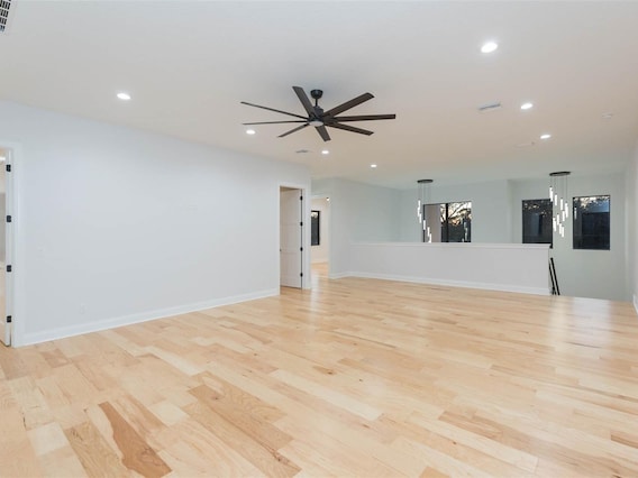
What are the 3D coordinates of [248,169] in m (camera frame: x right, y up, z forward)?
(-1.32, 1.30, 6.27)

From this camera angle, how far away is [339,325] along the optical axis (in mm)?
4492

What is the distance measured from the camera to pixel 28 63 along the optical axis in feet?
9.74

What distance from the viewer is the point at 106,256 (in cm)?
450

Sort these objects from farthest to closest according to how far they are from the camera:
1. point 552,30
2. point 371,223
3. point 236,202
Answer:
point 371,223
point 236,202
point 552,30

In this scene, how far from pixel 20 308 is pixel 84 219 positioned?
121 centimetres

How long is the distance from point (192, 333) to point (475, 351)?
3.32 metres

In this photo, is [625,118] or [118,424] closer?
[118,424]

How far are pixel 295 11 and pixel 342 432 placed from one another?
111 inches

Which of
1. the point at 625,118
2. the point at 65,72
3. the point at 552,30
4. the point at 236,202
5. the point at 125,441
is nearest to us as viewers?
the point at 125,441

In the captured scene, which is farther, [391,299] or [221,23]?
[391,299]

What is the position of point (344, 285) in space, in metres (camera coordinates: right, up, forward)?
(0.61, -1.12, 7.92)

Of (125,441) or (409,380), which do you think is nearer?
(125,441)

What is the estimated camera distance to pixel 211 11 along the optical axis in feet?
7.53

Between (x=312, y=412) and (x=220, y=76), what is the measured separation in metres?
3.07

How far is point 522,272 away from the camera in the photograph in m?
6.86

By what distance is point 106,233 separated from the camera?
4.50 m

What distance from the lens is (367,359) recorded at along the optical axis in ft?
10.8

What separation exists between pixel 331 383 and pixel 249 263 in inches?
152

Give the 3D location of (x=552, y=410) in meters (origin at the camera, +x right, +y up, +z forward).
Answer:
(1.65, -1.21, 2.31)

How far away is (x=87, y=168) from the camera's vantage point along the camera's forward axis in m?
4.34

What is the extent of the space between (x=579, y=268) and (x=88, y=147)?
37.2 feet

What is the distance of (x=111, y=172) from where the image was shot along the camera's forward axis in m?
4.56
